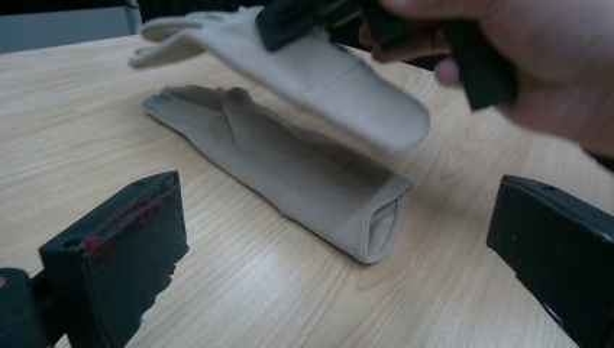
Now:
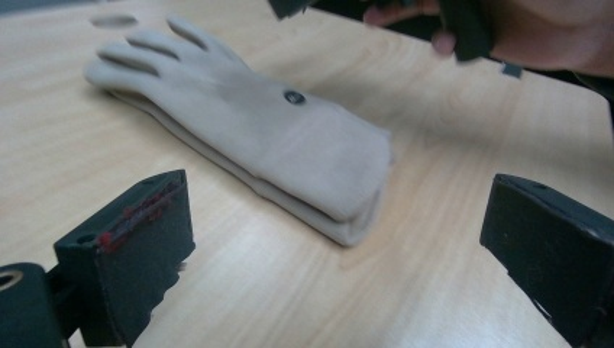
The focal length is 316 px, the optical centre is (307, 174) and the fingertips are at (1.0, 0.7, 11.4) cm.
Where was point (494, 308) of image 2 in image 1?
[509, 337]
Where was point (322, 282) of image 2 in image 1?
[340, 301]
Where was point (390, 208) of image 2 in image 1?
[408, 233]
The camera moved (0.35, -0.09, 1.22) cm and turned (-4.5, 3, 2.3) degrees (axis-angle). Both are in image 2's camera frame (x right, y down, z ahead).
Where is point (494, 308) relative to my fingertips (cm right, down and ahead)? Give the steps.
Same point in image 1: (509, 337)
Lens distortion: small
With the camera's turn undone = (509, 337) rotated by (4.5, -3, -2.3) degrees = (485, 295)
Shift in y = 295 - 308 = -13 px
Pixels from centre = 295 - 174 = 121 px
Depth = (focal length * move down - pixels from centre * move ahead) / shift = (316 * (-0.09) - 121 * 1.22) / (-13) = (-28.44 - 147.62) / (-13) = -176.06 / (-13) = 13.5 cm
Right of the camera = (x - centre x) * depth / focal length = (494 - 307) * 13.5 / 316 = 8.0 cm
Down from the camera = (y - centre y) * depth / focal length = (308 - 174) * 13.5 / 316 = 5.7 cm
Offset = (right, down, depth) - fingertips = (8.0, 5.7, 13.5) - (1.0, 0.7, 11.4) = (7.0, 5.0, 2.1) cm
Would closing now pinch that exact spot? no
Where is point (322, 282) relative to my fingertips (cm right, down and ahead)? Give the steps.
Same point in image 1: (340, 301)
Lens distortion: small, but the shift is too small to rely on once the turn is undone
Depth ~ 14.6 cm
Right of the camera = (x - centre x) * depth / focal length = (322 - 307) * 14.6 / 316 = 0.7 cm
Down from the camera = (y - centre y) * depth / focal length = (282 - 174) * 14.6 / 316 = 5.0 cm
Offset = (right, down, depth) - fingertips = (0.7, 5.0, 14.6) - (1.0, 0.7, 11.4) = (-0.3, 4.3, 3.2) cm
Would closing now pinch that exact spot? no
